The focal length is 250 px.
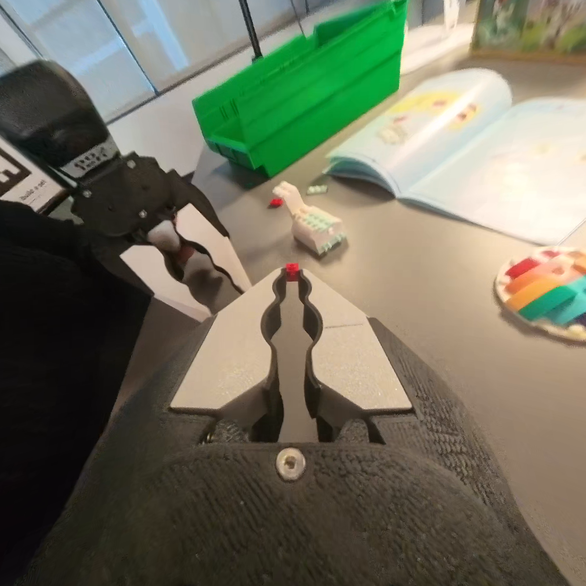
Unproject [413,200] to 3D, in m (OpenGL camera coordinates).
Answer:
(0.112, 0.086, -0.228)

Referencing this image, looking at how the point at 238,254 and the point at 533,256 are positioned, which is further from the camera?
the point at 238,254

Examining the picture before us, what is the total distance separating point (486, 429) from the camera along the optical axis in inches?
4.67

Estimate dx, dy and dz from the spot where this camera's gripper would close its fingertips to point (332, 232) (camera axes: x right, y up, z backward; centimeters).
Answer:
(3.5, 4.0, -6.4)

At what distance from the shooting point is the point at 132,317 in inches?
12.30

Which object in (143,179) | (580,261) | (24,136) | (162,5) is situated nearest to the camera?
(24,136)

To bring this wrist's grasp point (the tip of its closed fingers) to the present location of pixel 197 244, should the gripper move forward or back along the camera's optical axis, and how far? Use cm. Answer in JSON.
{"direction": "forward", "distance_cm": 5.4}

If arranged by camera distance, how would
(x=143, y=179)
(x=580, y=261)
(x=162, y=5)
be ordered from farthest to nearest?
(x=162, y=5) > (x=143, y=179) > (x=580, y=261)

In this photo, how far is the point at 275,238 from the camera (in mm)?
273

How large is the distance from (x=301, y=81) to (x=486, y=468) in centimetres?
39.4

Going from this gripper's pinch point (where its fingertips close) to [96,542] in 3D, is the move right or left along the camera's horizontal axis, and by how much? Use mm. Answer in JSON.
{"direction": "left", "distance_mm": 32}

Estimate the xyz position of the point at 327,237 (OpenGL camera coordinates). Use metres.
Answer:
(0.032, 0.051, -0.224)

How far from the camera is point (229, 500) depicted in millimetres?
45

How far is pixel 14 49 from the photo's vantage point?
199.8cm

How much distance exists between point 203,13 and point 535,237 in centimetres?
304.0

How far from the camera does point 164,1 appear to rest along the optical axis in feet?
6.384

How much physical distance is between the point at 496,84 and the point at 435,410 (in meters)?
0.357

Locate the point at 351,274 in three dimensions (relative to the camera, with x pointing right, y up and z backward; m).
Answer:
(0.048, 0.016, -0.205)

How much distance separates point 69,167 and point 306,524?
22.5cm

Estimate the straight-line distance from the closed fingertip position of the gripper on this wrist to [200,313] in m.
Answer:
0.093

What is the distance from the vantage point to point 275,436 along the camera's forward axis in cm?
15.0

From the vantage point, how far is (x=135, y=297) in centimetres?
32.4

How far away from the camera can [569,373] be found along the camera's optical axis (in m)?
0.120

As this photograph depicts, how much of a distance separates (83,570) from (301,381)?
0.133 m

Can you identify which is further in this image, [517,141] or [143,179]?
[517,141]

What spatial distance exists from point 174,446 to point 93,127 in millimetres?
179

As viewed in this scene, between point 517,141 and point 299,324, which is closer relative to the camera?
point 299,324
